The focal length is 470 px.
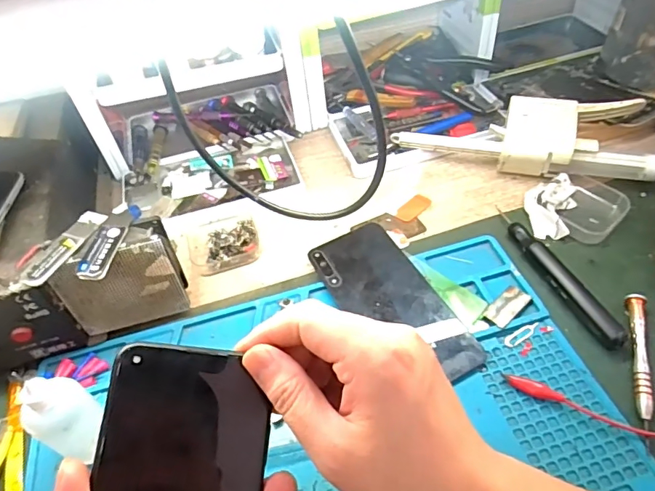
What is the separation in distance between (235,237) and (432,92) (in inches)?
11.13

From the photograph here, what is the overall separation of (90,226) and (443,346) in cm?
26.6

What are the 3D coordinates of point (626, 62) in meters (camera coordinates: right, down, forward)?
(0.318, -0.195, 0.505)

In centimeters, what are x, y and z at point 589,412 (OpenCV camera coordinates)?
(17.0, 10.9, 30.8)

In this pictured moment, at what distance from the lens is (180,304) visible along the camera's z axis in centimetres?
37.9

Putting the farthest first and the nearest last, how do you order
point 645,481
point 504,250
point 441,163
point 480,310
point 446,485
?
1. point 441,163
2. point 504,250
3. point 480,310
4. point 645,481
5. point 446,485

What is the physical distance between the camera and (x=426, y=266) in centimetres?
39.5

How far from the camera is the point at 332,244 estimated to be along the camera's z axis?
413mm

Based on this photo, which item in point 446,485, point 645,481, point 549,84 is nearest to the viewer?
point 446,485

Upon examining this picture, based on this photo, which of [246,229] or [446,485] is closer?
[446,485]

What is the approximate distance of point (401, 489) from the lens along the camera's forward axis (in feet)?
0.641

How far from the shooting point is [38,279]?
0.305 meters

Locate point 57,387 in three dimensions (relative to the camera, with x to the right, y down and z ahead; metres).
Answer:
(-0.163, 0.085, 0.285)

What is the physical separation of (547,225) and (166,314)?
32.9cm

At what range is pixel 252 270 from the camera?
41.9 cm

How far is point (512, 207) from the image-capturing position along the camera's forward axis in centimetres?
44.4

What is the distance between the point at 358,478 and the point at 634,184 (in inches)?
15.59

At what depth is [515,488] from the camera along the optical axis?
0.209m

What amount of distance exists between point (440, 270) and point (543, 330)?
8.9 centimetres

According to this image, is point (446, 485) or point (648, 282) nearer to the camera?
point (446, 485)

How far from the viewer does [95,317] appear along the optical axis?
359 millimetres

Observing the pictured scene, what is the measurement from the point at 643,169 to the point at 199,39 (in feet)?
1.396
